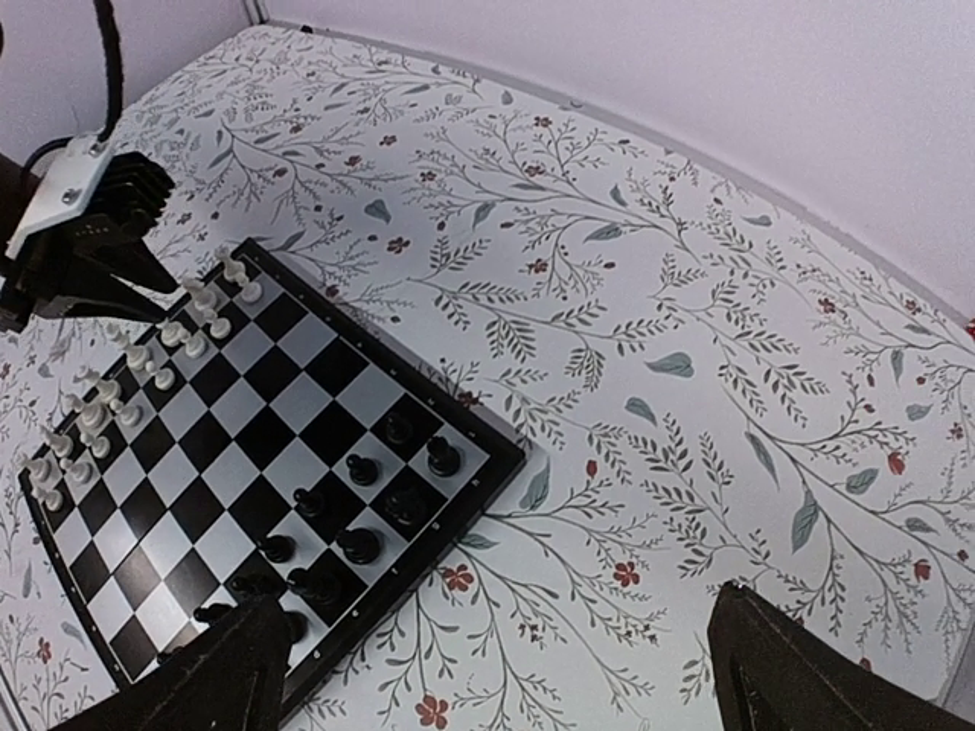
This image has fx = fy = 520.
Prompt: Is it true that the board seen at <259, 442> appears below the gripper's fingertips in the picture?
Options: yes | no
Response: no

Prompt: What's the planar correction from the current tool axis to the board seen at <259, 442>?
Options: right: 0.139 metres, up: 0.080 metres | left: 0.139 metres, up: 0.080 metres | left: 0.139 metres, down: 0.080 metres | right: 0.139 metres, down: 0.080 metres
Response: left: 0.139 metres, down: 0.080 metres

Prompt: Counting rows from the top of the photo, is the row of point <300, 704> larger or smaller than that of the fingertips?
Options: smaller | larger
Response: larger

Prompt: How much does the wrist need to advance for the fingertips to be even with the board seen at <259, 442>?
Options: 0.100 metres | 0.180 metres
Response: 0.180 metres

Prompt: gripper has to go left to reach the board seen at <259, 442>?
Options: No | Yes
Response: Yes

